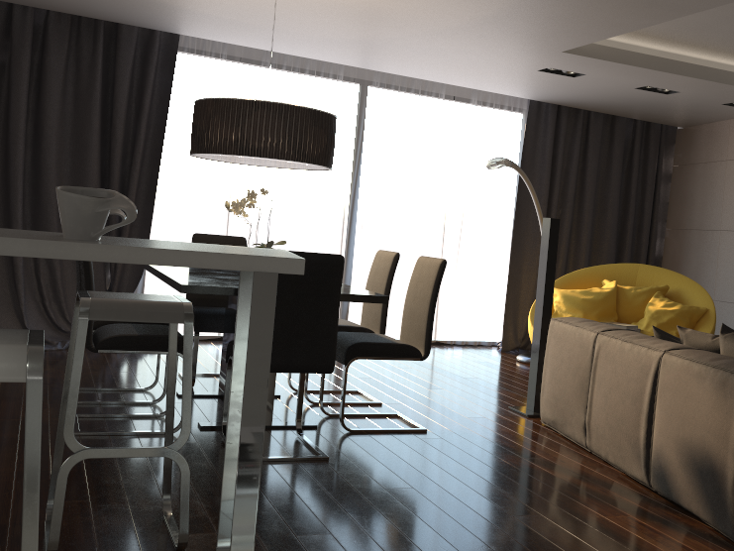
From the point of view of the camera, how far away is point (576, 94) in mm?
7847

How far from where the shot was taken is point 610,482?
410 centimetres

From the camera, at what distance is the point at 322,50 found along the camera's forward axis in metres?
6.99

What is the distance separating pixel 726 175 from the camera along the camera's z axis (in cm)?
836

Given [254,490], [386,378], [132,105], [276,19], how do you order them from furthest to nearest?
[132,105], [386,378], [276,19], [254,490]

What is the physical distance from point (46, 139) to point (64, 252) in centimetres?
518

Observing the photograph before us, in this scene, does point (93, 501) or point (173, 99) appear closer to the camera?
point (93, 501)

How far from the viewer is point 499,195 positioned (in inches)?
350

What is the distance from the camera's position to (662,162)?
30.4 feet

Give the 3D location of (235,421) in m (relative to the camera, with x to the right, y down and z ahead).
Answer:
(-0.42, 0.47, 2.84)

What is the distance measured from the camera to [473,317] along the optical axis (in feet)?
29.2

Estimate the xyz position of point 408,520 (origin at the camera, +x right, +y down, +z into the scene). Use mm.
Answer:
(160, 932, 3351)

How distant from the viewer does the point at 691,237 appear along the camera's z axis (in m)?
8.92

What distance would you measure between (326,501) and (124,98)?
4568mm

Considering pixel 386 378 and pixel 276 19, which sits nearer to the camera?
pixel 276 19

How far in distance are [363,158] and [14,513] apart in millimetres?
5552

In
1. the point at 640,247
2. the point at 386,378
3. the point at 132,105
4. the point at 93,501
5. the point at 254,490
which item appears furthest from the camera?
the point at 640,247

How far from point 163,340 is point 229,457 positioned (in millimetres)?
1612

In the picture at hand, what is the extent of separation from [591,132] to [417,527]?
644 centimetres

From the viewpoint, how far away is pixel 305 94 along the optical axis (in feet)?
25.9

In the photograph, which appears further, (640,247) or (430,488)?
(640,247)

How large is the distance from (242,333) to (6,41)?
4.94m

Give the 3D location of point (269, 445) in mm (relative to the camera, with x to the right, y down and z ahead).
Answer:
(-470, 826, 4327)
